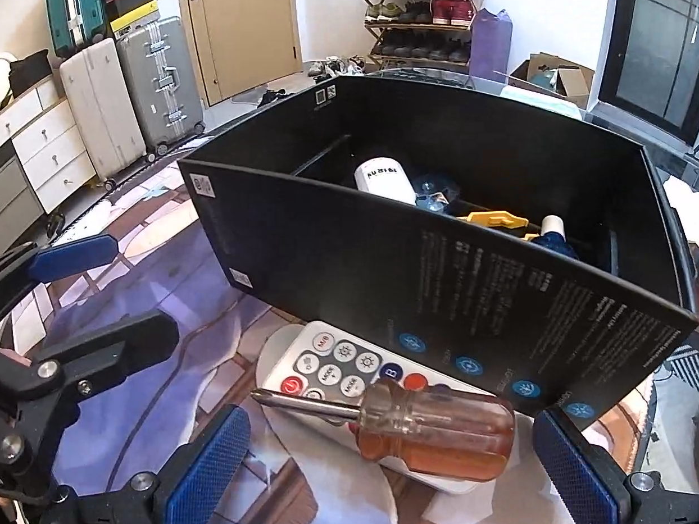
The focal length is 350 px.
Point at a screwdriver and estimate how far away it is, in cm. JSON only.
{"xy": [448, 433], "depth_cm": 8.8}
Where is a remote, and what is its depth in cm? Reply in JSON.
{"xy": [329, 364], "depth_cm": 12.8}
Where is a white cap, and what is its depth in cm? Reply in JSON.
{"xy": [550, 222], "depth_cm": 16.7}
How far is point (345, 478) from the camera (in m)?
0.108
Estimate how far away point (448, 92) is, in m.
0.149
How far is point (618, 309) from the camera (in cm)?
6.7
